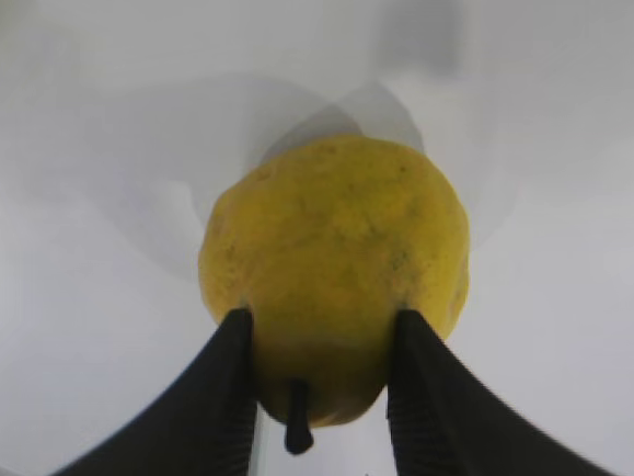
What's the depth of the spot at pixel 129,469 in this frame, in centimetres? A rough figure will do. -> 7
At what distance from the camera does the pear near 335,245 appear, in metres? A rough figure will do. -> 0.12
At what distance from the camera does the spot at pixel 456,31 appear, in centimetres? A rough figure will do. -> 16
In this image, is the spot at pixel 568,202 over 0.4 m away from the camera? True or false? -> false
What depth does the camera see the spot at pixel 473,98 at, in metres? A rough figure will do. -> 0.17
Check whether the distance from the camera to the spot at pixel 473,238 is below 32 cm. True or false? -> true
